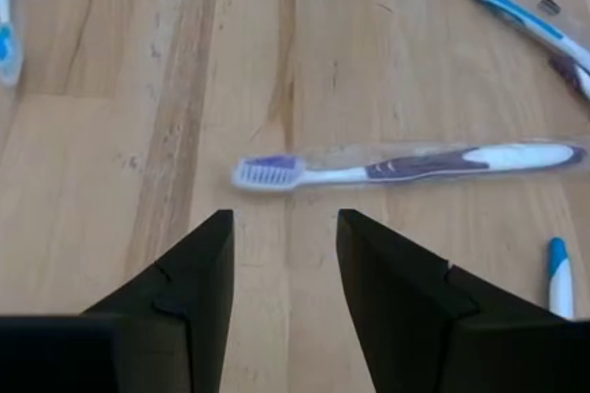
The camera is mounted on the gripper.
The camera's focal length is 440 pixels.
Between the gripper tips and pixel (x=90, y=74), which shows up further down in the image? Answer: the gripper tips
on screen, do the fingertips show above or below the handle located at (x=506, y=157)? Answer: below
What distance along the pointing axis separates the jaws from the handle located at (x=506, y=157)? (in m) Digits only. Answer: 0.106
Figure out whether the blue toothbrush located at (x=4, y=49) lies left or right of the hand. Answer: left
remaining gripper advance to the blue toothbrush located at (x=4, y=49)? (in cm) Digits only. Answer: 12.2
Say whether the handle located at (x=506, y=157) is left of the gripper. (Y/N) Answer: N
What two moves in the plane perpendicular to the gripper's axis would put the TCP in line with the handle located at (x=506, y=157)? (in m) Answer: right: 0.121; down: 0.023
